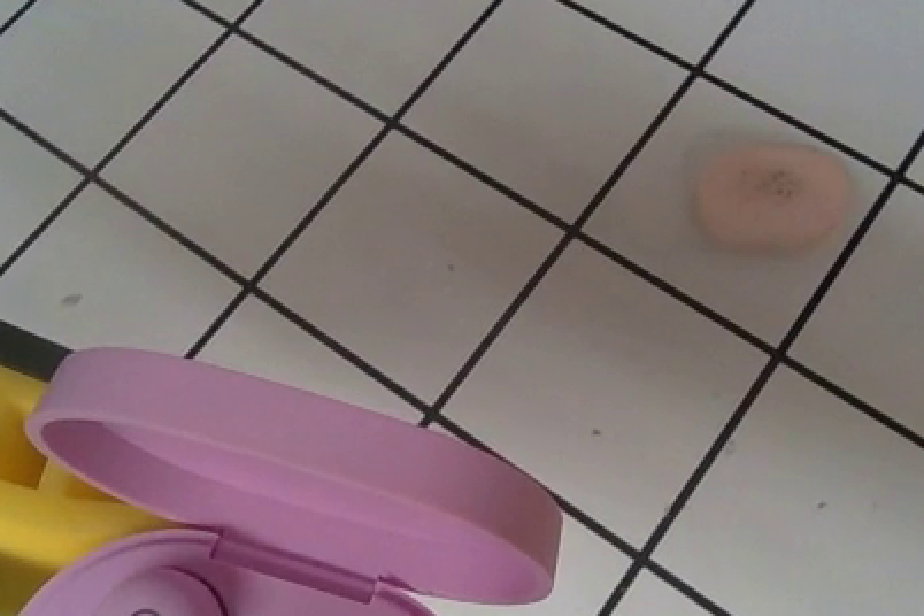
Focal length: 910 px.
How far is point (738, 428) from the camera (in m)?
0.36
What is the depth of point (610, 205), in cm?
39.3
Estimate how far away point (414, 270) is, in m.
0.39
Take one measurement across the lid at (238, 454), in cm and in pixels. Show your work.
Actual size ≈ 5.6 cm
Edge pixels: (45, 394), (556, 554)
Apparent size = √((556 − 45)² + (554 − 394)²) = 535 px
